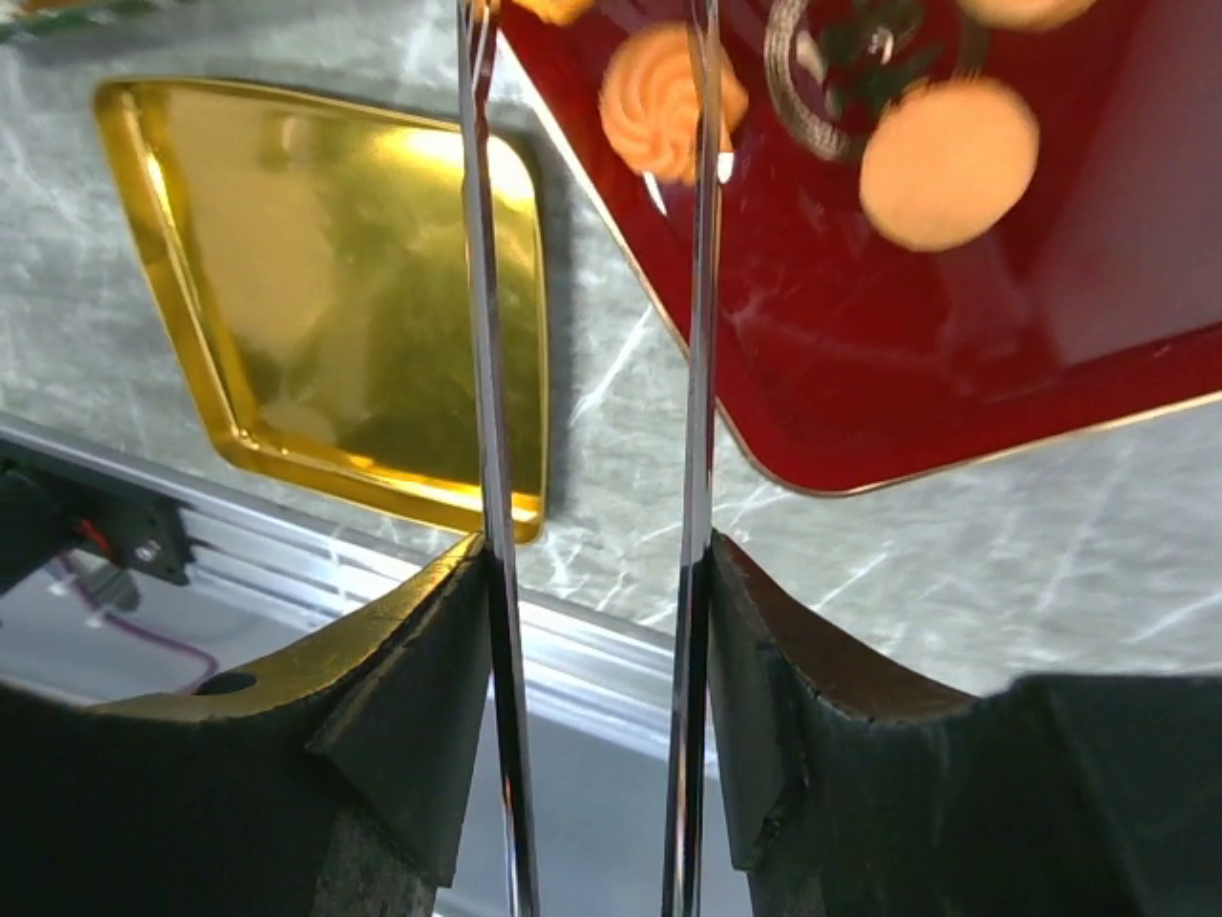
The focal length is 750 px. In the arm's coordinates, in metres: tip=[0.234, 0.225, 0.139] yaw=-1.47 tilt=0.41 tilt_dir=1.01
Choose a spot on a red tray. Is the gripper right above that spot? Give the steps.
Red tray: at (881, 363)
Going straight down, the gripper lands at: (736, 300)
Gap right in the image ≈ 0.049 m
Gap up in the image ≈ -0.016 m
Image right, in the arm's axes = (cos(yaw), sin(yaw)) = (cos(-1.47), sin(-1.47)) = (0.101, -0.995)
Image up, in the arm's axes = (-sin(yaw), cos(yaw)) = (0.995, 0.101)
Move = gap right · image right + gap up · image up = 0.049 · (0.101, -0.995) + (-0.016) · (0.995, 0.101) = (-0.011, -0.050) m
Target = tip + move = (0.234, 0.225) + (-0.011, -0.050) = (0.223, 0.175) m
Distance to move = √((-0.011)² + (-0.050)²) = 0.051 m
Lined up (within 0.02 m)? 0.051 ≥ 0.02, so no
